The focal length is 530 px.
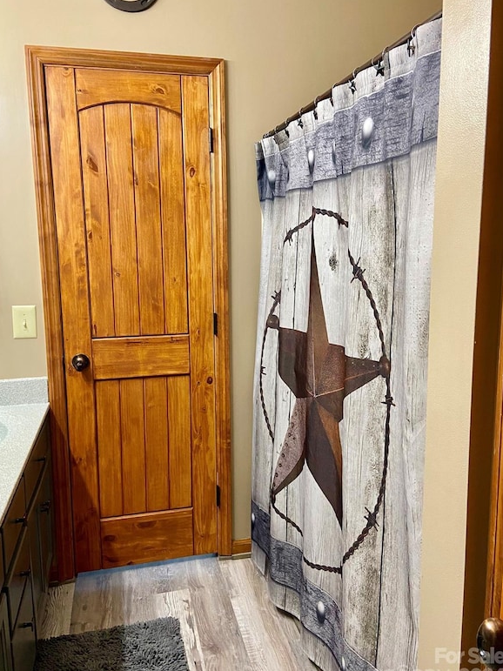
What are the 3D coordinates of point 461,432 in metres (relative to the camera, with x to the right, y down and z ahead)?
(0.32, 0.15, 0.80)

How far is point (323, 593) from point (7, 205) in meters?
1.91

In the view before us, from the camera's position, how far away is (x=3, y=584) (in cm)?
133

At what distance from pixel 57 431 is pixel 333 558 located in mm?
1284

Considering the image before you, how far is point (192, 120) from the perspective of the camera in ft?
7.41

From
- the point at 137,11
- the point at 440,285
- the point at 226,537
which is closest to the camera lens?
the point at 440,285

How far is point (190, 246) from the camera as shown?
2.33 m

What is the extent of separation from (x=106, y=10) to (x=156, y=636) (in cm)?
248

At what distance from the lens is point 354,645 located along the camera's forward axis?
1.55 m

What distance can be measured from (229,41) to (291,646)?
8.05 feet

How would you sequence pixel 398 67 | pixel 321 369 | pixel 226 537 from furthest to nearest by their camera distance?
pixel 226 537
pixel 321 369
pixel 398 67

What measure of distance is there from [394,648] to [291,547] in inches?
29.1

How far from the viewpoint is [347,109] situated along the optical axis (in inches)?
59.1

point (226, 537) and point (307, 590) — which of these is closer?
point (307, 590)

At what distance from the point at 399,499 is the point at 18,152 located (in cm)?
191

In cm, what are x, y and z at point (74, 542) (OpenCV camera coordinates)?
(-80, 94, 239)

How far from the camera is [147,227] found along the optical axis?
7.49 feet

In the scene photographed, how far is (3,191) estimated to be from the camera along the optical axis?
2114mm

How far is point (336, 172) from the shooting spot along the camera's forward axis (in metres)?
1.61

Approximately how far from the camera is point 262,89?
7.56 feet

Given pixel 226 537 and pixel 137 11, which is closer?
pixel 137 11

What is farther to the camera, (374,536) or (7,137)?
(7,137)

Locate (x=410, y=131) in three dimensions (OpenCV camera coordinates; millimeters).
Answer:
(372, -478, 1230)
